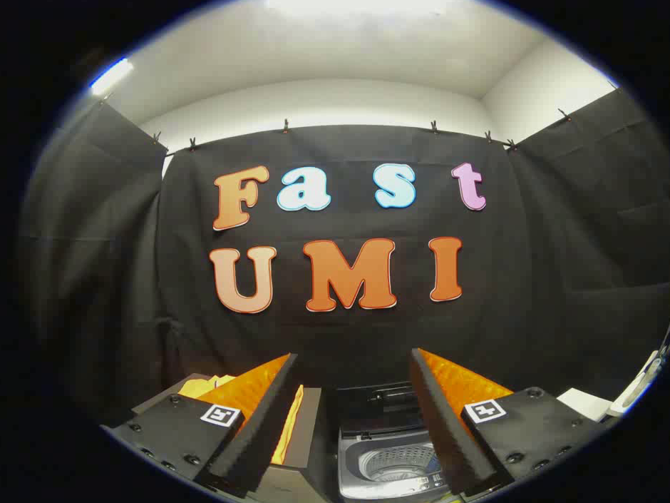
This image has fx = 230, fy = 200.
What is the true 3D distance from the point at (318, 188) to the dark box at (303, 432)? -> 1.023m
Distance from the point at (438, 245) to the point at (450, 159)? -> 0.557m
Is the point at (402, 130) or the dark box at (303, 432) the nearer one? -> the dark box at (303, 432)
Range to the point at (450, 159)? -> 1.036m
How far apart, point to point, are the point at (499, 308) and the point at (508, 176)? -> 0.860m
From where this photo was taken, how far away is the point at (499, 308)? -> 0.917m
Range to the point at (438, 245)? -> 0.964m
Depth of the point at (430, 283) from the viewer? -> 0.944m
